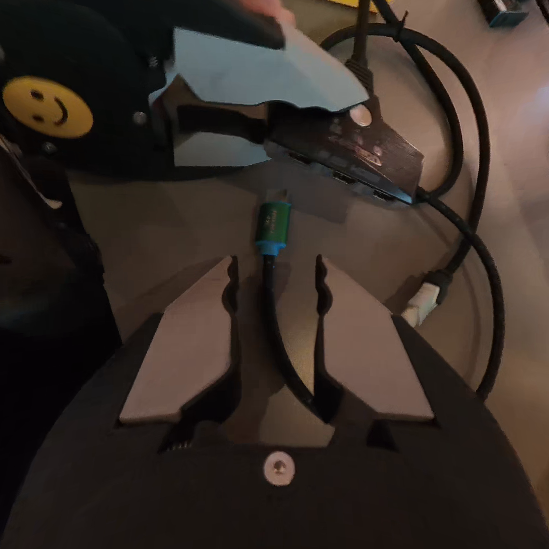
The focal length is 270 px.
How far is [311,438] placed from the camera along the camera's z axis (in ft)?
0.496

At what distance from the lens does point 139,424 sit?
0.060 meters

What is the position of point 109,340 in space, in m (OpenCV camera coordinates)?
(-0.082, 0.034, 0.135)

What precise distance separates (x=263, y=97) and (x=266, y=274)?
86mm

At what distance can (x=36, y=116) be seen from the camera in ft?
0.343

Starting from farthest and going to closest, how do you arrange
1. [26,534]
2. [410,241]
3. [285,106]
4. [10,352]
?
[410,241] → [285,106] → [10,352] → [26,534]

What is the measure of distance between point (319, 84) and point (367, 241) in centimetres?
10.6

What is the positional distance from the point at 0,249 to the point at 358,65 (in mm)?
196

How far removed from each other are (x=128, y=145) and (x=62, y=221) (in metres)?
0.064

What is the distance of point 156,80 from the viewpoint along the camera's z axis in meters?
0.106

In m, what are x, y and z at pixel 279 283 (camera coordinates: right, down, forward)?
(0.004, 0.006, 0.169)

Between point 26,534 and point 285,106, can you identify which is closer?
point 26,534

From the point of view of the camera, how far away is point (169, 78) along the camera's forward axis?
0.109m

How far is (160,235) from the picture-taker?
0.155 meters

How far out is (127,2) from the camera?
0.084 m

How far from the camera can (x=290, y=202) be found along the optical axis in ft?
0.608

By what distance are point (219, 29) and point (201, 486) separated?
0.428 feet

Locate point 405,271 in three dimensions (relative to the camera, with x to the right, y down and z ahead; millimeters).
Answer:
(98, -2, 200)

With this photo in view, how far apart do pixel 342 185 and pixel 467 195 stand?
0.417 ft

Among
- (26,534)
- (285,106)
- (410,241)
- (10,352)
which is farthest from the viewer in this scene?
(410,241)

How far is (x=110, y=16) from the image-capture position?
86 millimetres

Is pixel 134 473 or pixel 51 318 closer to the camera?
pixel 134 473
